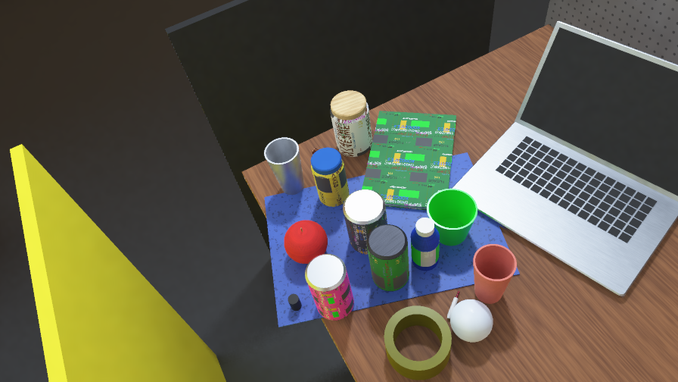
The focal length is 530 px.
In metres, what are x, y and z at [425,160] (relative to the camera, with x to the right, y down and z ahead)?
(0.177, -0.062, 1.076)

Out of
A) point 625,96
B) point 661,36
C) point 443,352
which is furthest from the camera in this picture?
point 661,36

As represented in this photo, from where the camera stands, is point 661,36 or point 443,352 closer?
point 443,352

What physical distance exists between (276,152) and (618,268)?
2.121ft

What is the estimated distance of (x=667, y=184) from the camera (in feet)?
3.11

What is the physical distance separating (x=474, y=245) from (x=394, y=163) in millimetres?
238

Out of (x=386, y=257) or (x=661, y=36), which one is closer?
(x=386, y=257)

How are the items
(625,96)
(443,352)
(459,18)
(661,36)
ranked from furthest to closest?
(459,18) → (661,36) → (625,96) → (443,352)

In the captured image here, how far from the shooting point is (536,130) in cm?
107.9

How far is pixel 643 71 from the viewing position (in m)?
0.92

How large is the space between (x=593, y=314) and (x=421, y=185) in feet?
1.23

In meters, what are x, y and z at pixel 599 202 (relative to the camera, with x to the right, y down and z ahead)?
(0.476, 0.021, 0.964)

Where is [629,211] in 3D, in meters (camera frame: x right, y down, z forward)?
(0.521, 0.036, 0.945)

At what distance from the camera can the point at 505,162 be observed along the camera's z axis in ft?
3.42

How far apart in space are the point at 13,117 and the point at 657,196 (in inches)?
104.13

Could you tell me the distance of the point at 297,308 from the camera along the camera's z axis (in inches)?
36.27

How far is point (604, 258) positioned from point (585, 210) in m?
0.10

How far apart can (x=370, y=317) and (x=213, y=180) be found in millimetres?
1347

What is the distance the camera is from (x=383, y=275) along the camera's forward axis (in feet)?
2.88

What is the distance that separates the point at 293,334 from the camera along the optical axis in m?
1.68

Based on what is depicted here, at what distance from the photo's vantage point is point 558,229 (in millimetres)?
943

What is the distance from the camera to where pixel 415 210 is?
1.02 m
